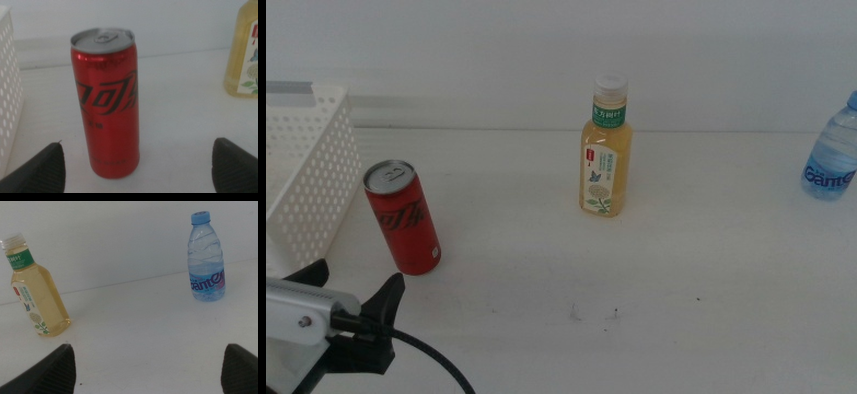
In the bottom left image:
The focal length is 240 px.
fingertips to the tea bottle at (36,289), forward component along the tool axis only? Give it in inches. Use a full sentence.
The tea bottle at (36,289) lies ahead of the gripper tips, along the gripper axis, by 13 in.
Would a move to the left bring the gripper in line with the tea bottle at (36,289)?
yes
